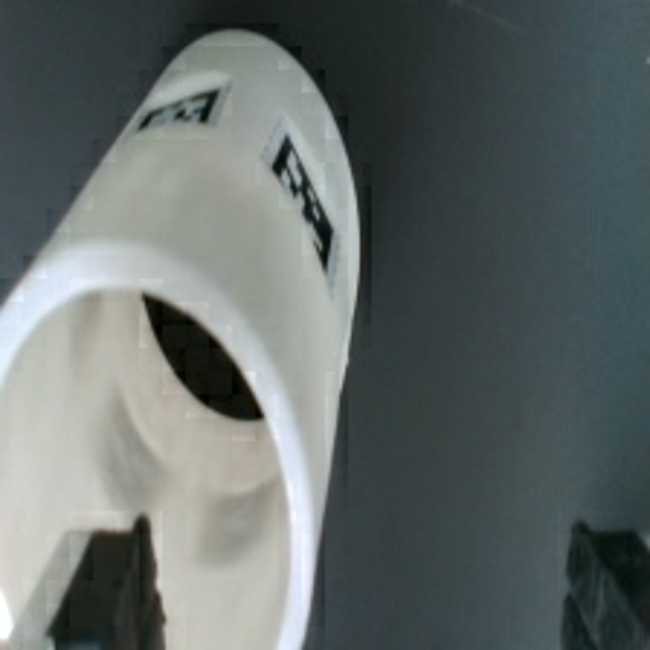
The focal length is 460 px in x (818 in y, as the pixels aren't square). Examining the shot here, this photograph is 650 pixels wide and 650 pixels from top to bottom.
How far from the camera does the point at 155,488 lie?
141 millimetres

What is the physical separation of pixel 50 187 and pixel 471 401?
0.553 feet

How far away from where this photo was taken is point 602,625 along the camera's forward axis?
2.99 inches

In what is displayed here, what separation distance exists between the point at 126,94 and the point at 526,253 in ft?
0.50

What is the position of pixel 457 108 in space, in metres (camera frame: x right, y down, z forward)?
(0.046, -0.043, 0.165)

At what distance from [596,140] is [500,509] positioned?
9.0 cm

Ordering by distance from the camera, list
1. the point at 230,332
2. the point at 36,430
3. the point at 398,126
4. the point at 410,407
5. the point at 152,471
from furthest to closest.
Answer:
the point at 410,407 > the point at 398,126 > the point at 152,471 > the point at 36,430 > the point at 230,332

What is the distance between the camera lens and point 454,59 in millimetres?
162

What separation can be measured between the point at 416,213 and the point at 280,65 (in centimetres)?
5.9

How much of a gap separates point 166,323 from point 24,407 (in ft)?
0.28

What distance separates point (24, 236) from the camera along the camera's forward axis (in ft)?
0.57

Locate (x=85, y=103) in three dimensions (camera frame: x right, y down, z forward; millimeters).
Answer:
(-87, -44, 165)

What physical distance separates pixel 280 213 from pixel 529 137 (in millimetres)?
109

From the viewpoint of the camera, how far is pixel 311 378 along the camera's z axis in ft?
0.29

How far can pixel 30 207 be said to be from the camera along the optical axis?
0.564 ft

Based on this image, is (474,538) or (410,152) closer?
(410,152)

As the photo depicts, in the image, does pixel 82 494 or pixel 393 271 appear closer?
pixel 82 494

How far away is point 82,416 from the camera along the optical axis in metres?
0.12

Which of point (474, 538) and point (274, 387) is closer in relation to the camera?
point (274, 387)

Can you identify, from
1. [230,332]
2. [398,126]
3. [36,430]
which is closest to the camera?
[230,332]

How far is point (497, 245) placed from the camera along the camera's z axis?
17.5 centimetres

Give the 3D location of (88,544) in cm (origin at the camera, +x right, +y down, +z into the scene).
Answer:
(-4.0, 2.1, 7.7)

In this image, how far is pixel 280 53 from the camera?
0.509ft
